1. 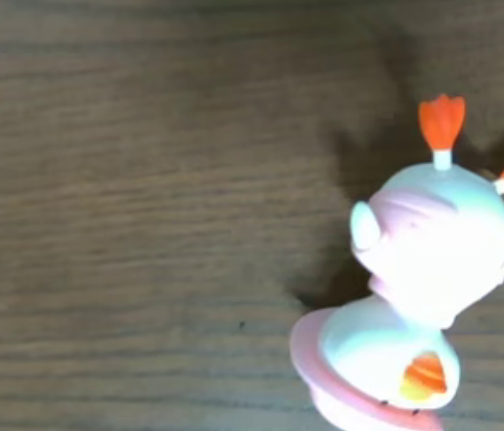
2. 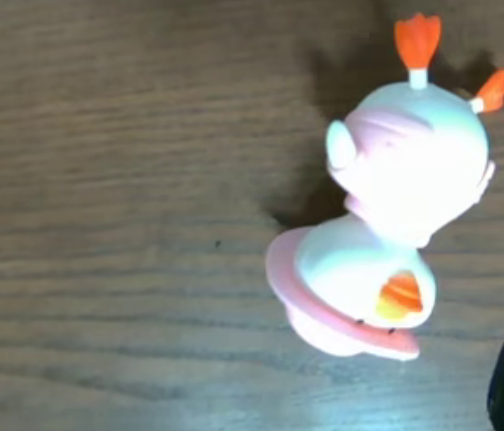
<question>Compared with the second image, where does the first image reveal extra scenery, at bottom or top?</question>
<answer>top</answer>
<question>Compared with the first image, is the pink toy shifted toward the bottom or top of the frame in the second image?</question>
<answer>top</answer>
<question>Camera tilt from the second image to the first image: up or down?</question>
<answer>up</answer>
